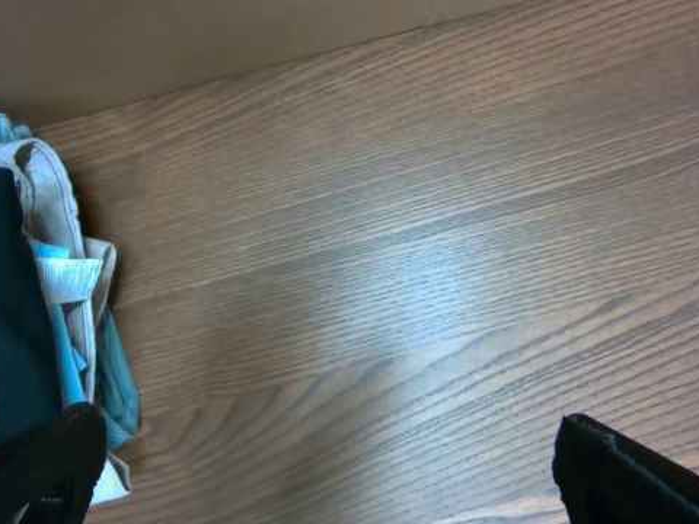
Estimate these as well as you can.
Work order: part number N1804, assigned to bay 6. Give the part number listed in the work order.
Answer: The part number is N1804.
Does the TCP fall short of the spot near (50, 173) after 0.34 m along its heading? (Y/N)
Answer: N
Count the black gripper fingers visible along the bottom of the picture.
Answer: There are two black gripper fingers visible.
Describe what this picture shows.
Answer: A wood-grain surface fills most of the view, with a bundle of folded fabric at the left edge, a plain brownish surface along the top, and dark gripper parts at the lower corners.
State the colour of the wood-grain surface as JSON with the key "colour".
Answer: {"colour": "brown"}
